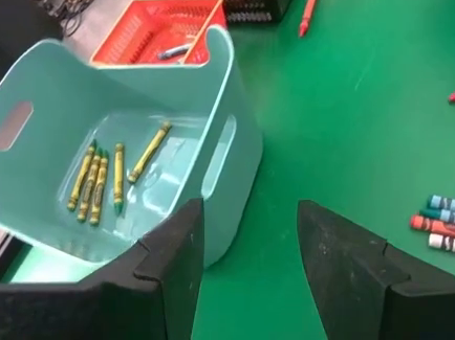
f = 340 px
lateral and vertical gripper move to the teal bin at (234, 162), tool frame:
Left: 0.001 metres, down: 0.036 metres.
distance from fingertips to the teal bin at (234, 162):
0.144 metres.
